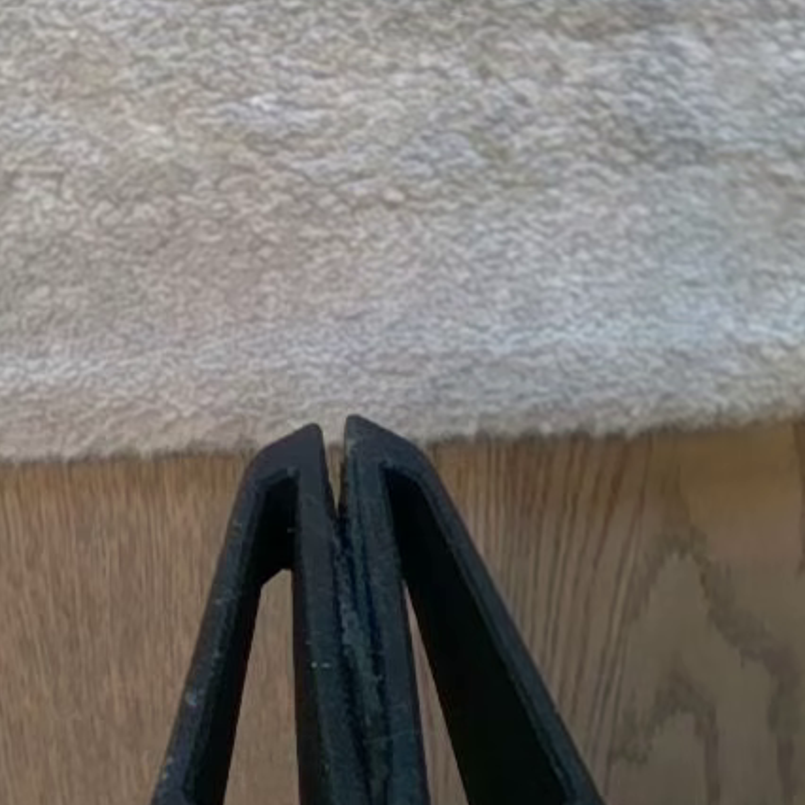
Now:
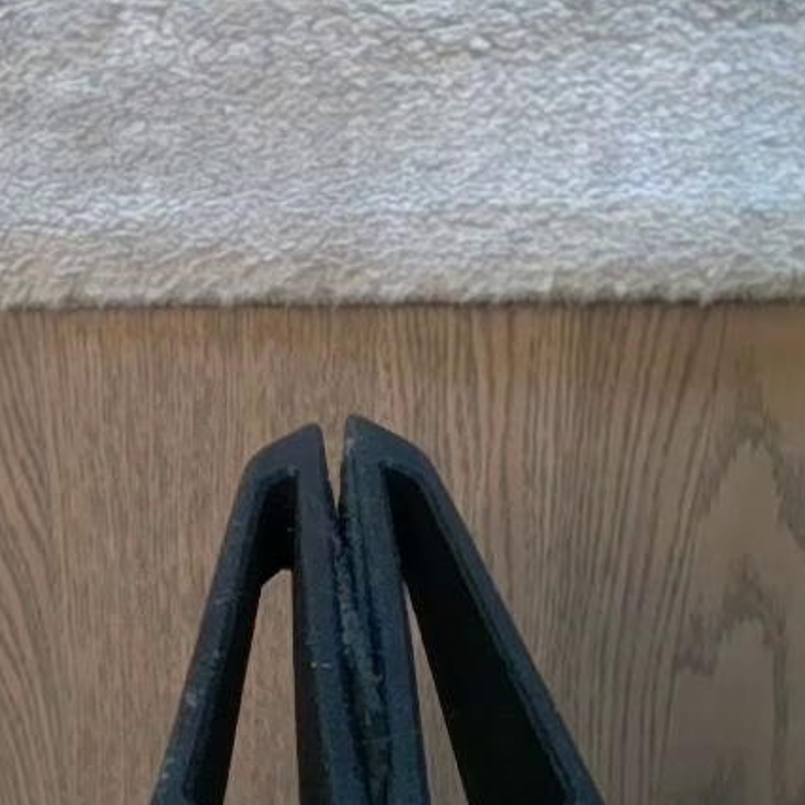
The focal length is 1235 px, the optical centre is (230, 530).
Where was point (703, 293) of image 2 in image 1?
[629, 429]
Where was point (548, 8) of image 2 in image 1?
[463, 158]
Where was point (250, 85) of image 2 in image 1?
[158, 246]
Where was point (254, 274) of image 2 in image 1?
[172, 429]
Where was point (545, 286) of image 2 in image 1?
[470, 429]
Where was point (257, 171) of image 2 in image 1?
[171, 329]
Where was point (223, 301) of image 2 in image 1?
[143, 454]
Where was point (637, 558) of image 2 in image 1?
[570, 664]
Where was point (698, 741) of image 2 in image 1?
out of view
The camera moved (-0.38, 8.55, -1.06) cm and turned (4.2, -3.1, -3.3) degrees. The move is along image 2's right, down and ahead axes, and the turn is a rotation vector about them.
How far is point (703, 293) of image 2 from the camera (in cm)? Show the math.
Match in image 1: (629, 429)
Lens distortion: small
With the camera's turn undone = (629, 429) rotated by (-4.2, 3.1, 3.3) degrees = (706, 544)
Disparity in y = 544 − 293 = 251 px
Pixels from centre = 544 − 530 = 14 px
Depth = (focal length × move down − pixels from centre × move ahead) / disparity = (1235 × 8.55 − 14 × (-1.06)) / 251 = (10559.25 − (-14.84)) / 251 = 10574.09 / 251 = 42.1 cm
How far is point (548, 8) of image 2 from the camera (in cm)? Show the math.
Match in image 1: (463, 158)
Lens distortion: small
With the camera's turn undone = (463, 158) rotated by (-4.2, 3.1, 3.3) degrees = (546, 267)
Disparity in y = 267 − 8 = 259 px
Pixels from centre = 267 − 530 = -263 px
Depth = (focal length × move down − pixels from centre × move ahead) / disparity = (1235 × 8.55 − (-263) × (-1.06)) / 259 = (10559.25 − 278.78) / 259 = 10280.47 / 259 = 39.7 cm
